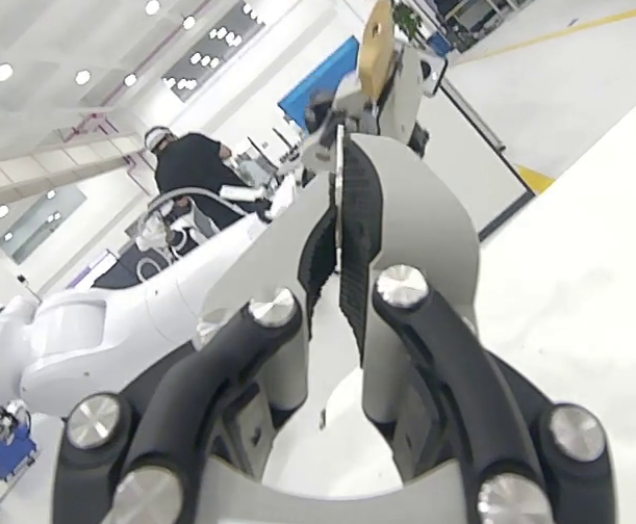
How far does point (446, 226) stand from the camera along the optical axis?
0.111 m

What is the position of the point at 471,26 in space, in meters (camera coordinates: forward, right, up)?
(5.772, 1.947, 2.947)

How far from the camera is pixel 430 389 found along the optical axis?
9.3cm

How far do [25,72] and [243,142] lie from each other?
9.315ft

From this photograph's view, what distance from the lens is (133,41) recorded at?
20.329 ft

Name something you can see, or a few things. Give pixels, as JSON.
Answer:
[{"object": "padlock", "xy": [378, 51]}]

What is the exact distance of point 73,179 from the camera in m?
6.854

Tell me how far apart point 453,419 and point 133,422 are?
0.172ft

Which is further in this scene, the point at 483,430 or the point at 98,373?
the point at 98,373

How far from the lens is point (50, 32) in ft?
17.321

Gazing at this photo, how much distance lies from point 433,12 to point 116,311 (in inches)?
245.60

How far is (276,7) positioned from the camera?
20.955 feet

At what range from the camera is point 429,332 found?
9.4cm

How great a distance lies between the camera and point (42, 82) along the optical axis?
5.814 meters

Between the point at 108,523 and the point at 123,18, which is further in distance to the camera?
the point at 123,18

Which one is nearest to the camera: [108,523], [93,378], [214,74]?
[108,523]

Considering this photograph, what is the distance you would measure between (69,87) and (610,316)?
7256 mm

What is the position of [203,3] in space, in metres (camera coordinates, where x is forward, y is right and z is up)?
(6.243, -1.553, 3.562)
